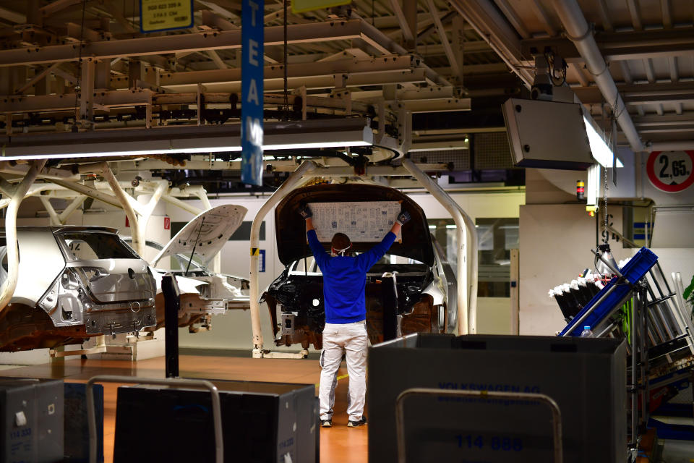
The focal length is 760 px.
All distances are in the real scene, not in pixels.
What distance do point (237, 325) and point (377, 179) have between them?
15.0 ft

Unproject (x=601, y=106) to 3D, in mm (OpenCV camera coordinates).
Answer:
(2637, -1291, 7832)

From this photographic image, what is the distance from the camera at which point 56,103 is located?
8.27 meters

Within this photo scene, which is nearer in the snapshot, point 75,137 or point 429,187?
point 75,137

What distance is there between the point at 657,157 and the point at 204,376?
23.1 feet

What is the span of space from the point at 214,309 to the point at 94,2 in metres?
4.36

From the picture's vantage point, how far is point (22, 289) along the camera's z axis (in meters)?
7.82

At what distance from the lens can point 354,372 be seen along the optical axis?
7.45 meters

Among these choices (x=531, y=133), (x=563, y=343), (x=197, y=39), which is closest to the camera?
(x=563, y=343)

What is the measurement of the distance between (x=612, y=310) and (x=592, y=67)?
192 centimetres

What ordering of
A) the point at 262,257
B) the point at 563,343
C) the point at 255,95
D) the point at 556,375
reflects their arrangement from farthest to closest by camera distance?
1. the point at 262,257
2. the point at 255,95
3. the point at 563,343
4. the point at 556,375

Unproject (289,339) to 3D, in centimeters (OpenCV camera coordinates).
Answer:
(-64, 120, 839)

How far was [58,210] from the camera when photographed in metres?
14.2

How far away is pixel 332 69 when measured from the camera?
25.3ft

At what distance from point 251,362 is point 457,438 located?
33.3ft

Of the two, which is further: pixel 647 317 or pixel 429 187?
pixel 429 187

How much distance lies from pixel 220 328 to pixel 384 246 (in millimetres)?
7718

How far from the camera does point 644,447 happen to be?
6.57 meters

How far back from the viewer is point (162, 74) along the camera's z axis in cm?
908

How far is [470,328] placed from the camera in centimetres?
896

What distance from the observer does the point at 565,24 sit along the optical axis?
502 centimetres

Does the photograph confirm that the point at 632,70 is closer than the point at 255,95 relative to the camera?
No

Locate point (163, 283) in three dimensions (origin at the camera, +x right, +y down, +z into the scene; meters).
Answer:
(-1.79, 0.50, 7.38)
